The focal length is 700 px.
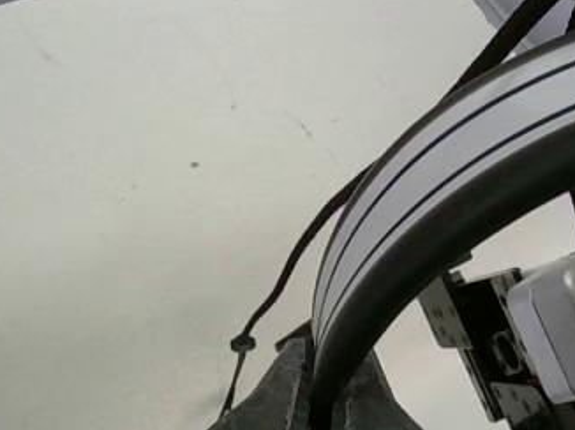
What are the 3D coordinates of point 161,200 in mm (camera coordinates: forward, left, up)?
(606, 106, 12)

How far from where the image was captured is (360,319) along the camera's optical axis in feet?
0.340

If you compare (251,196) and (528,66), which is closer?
(528,66)

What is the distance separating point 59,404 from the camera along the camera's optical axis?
1.692 ft

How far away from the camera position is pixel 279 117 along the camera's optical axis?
66.8 centimetres

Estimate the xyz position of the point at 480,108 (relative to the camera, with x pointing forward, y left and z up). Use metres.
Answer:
(0.105, -0.030, 0.016)

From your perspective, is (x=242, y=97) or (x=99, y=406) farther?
(x=242, y=97)

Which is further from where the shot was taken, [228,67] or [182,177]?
[228,67]

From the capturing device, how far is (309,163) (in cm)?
65.2

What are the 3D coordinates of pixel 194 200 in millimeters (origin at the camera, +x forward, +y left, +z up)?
(612, 78, 12)

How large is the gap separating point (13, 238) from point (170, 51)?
9.03 inches

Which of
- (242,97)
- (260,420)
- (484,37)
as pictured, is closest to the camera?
(260,420)

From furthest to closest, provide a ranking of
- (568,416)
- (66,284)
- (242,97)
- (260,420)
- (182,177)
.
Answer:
(242,97) → (182,177) → (66,284) → (568,416) → (260,420)

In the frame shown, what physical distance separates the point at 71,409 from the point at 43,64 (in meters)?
0.308

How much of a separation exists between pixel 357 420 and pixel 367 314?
0.053ft

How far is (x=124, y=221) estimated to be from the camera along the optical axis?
23.28 inches

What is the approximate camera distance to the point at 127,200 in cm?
60.0

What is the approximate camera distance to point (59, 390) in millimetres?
520

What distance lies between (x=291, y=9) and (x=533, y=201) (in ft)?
2.204

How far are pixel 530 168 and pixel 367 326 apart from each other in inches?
1.31

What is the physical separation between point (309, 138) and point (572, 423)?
44.2cm

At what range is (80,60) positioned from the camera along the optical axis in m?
0.653

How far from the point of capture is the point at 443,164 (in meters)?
0.103
